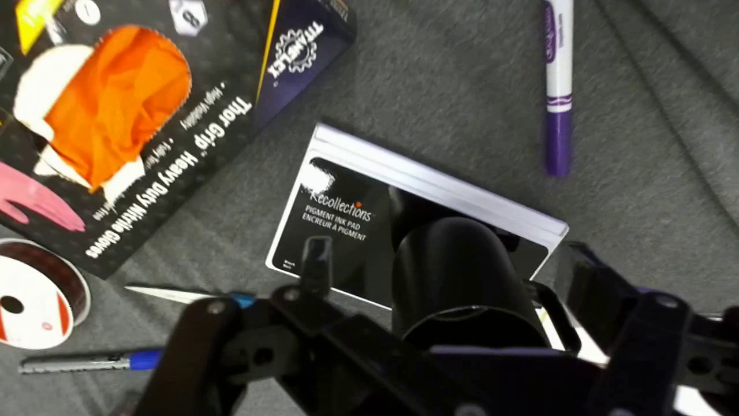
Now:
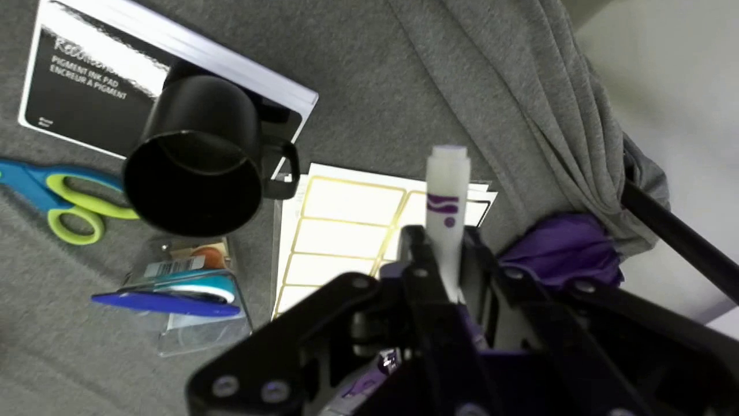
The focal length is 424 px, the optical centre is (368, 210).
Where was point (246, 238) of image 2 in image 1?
hidden
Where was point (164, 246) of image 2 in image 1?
hidden
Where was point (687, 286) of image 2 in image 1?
out of view
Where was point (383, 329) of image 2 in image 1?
on the gripper
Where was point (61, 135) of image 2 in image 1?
[299, 276]
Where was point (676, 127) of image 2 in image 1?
out of view
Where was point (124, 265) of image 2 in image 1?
hidden
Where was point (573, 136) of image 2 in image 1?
out of view
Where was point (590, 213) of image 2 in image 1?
out of view
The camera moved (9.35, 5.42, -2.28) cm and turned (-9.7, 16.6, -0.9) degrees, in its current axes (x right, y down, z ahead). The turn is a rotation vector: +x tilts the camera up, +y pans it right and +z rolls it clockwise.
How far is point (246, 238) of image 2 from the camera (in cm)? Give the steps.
In image 1: hidden, so can't triangulate
Estimated depth ≈ 44.4 cm
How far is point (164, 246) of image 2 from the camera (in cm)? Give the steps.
In image 1: hidden, so can't triangulate
Estimated depth ≈ 42.9 cm
